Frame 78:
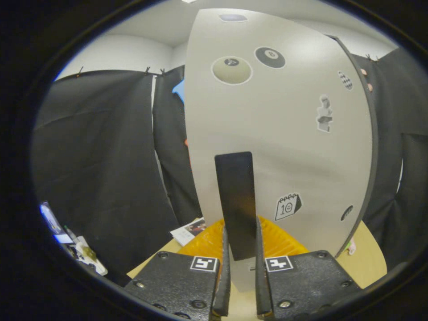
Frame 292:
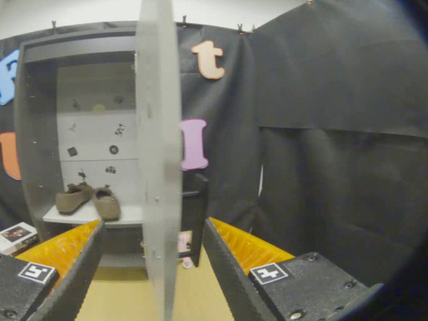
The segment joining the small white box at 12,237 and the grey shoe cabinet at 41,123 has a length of 610 mm.
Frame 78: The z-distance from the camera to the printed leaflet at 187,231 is 661 mm.
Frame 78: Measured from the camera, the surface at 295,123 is 128 mm away.
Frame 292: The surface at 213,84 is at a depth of 1181 mm.
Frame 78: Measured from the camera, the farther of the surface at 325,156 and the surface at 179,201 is the surface at 179,201.
